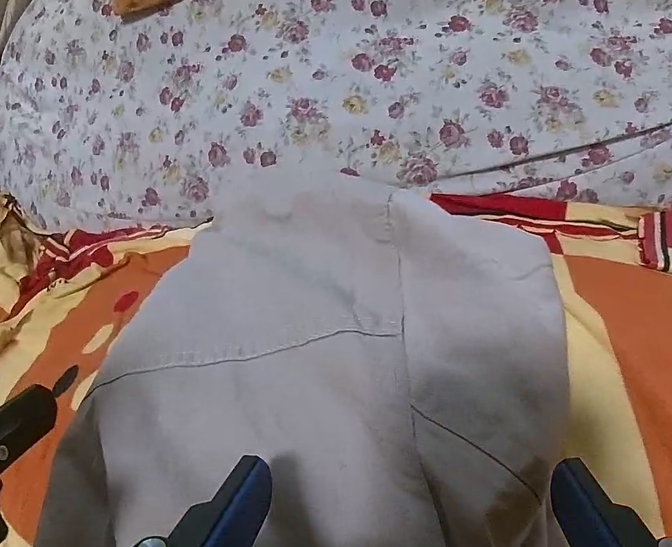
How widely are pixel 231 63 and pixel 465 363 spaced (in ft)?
1.561

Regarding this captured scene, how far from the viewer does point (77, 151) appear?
0.541 m

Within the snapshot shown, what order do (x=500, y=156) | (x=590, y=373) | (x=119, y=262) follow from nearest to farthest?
(x=590, y=373), (x=500, y=156), (x=119, y=262)

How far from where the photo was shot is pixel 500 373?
4.78 inches

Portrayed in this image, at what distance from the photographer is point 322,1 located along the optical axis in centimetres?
42.8

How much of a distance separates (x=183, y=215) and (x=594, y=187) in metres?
0.467

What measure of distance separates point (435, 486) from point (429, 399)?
0.087ft

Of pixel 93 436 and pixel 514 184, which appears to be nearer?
pixel 93 436

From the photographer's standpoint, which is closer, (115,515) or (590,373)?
(115,515)

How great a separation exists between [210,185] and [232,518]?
1.474 ft

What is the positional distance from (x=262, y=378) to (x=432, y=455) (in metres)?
0.066

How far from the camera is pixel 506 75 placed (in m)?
0.381

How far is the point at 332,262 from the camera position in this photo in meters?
0.179

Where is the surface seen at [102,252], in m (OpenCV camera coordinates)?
(-0.306, -0.038, 0.497)

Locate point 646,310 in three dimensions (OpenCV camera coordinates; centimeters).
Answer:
(21.3, 1.8, 23.7)

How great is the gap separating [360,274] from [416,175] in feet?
0.905

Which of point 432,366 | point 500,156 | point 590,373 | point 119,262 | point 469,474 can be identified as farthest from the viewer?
point 119,262

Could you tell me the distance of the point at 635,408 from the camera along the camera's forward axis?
0.177m

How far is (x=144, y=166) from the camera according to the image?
1.649 ft

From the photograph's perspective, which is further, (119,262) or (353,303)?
(119,262)

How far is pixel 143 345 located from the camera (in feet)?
0.565

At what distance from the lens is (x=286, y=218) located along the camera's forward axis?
0.691 feet

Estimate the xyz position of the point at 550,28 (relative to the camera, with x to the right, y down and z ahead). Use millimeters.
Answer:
(217, -284, 371)
